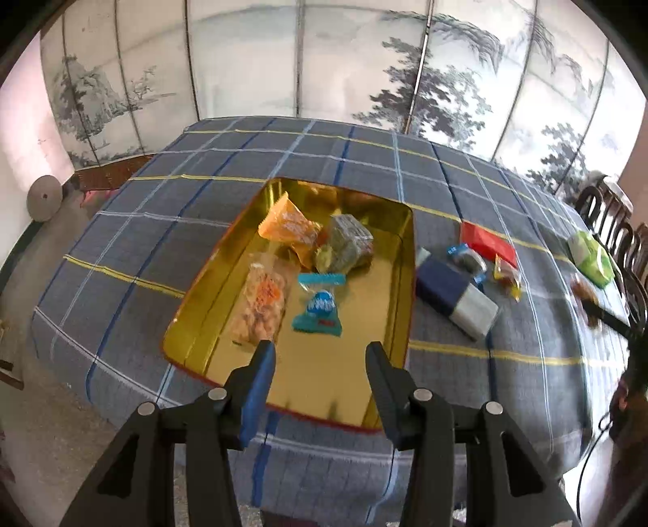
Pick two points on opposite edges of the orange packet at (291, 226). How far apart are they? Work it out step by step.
True size: about 6.1 cm
Edge pixels: (268, 210), (315, 242)
Size in pixels = sqrt((315 - 268)^2 + (242 - 210)^2) = 57 px
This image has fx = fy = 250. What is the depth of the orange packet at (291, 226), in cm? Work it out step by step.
Distance = focal length * true size / size in pixels = 250 * 6.1 / 57 = 26.8 cm
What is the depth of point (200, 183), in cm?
35.8
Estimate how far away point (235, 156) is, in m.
0.413
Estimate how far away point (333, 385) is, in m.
0.195
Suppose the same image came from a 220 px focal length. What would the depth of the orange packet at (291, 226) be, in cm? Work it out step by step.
Distance = focal length * true size / size in pixels = 220 * 6.1 / 57 = 23.5 cm
